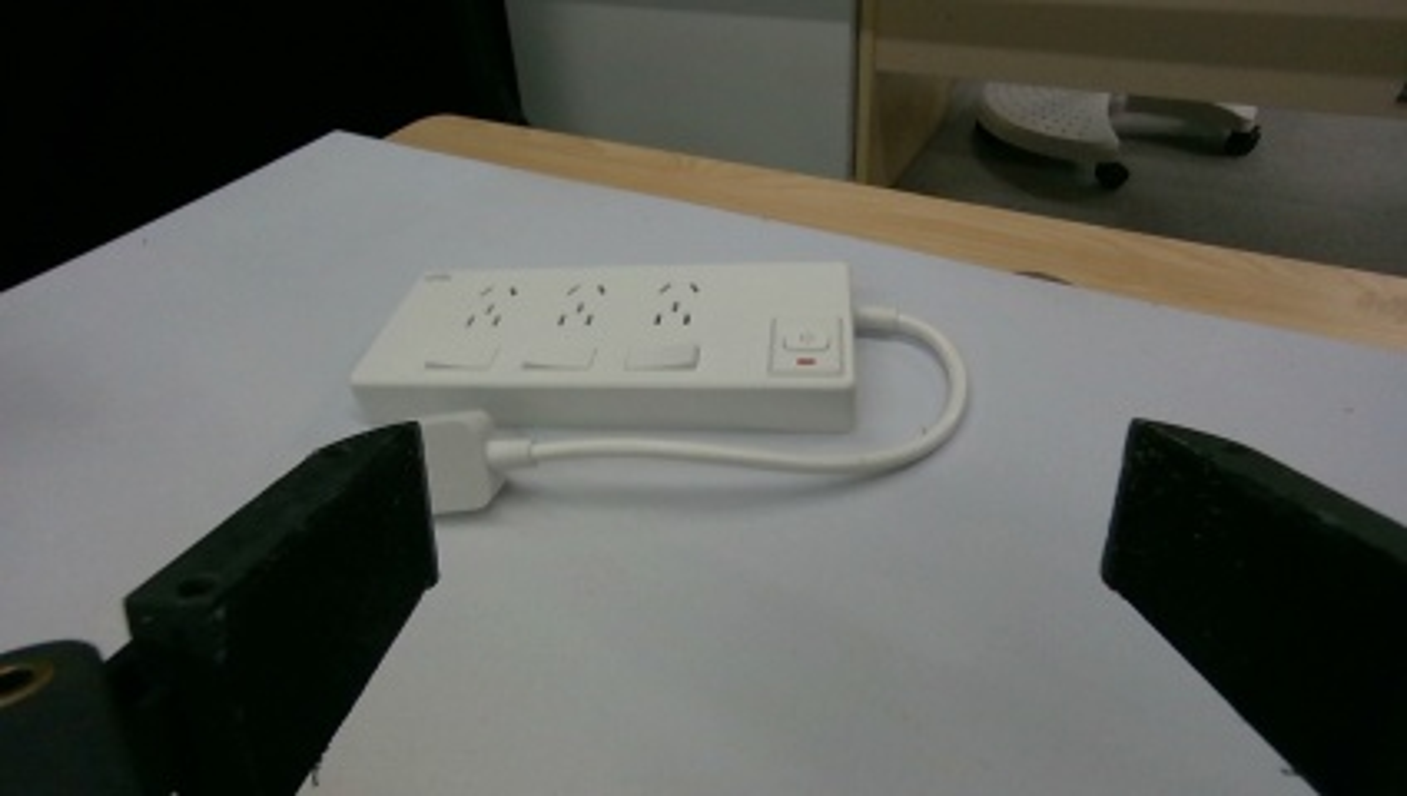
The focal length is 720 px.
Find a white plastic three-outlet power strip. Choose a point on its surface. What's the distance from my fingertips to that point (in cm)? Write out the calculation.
Where the fingertips would meet: pixel (759, 439), depth ≈ 11.2 cm
White plastic three-outlet power strip: pixel (648, 346), depth ≈ 30.1 cm
Ahead = object depth - fingertip depth = 30.1 - 11.2 = 18.9 cm
Right of the fingertips ≈ -3.1 cm
Down from the fingertips ≈ -2.8 cm
Distance = √(ahead² + right² + down²) = √(18.9² + (-3.1)² + (-2.8)²) = 19.4 cm
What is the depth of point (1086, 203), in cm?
152.7
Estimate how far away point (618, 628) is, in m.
0.23
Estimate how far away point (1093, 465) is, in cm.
26.1
